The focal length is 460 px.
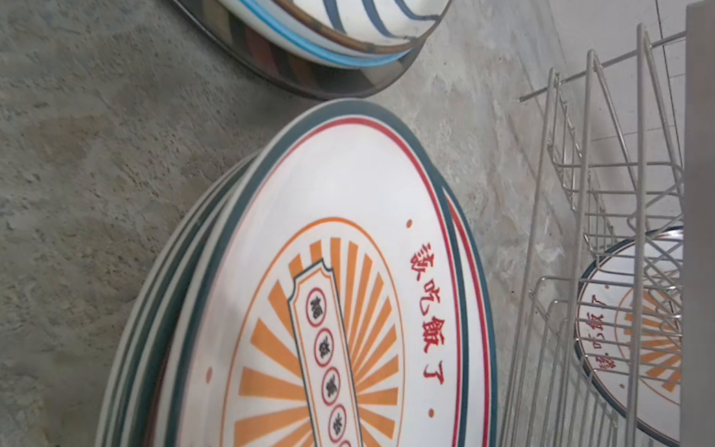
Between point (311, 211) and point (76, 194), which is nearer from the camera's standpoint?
point (76, 194)

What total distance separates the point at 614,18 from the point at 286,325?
0.532 meters

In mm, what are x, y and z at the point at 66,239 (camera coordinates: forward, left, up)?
(108, 78, -4)

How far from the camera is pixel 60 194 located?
10.8 cm

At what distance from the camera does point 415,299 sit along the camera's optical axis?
0.208m

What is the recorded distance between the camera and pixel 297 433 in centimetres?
14.3

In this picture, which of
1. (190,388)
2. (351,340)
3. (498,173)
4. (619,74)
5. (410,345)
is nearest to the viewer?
(190,388)

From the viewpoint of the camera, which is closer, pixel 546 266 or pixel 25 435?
pixel 25 435

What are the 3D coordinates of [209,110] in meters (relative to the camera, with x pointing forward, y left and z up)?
(0.152, 0.052, 0.036)

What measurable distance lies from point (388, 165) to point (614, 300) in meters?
0.346

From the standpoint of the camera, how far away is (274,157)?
126mm

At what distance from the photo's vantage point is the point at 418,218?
203 mm

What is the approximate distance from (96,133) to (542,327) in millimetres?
398

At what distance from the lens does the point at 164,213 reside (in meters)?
0.134

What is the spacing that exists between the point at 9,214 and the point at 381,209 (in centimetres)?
12.7

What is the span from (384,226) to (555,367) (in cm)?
32.8

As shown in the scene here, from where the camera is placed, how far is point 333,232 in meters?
0.161

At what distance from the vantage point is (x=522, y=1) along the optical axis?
438 mm

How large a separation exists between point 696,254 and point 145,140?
0.254 metres

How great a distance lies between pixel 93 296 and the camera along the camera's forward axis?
114 mm

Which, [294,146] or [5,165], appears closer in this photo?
[5,165]

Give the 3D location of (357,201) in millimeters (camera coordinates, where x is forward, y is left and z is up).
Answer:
(171, 2, 7)

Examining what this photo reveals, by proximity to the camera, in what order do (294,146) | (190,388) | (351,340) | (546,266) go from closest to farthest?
(190,388), (294,146), (351,340), (546,266)
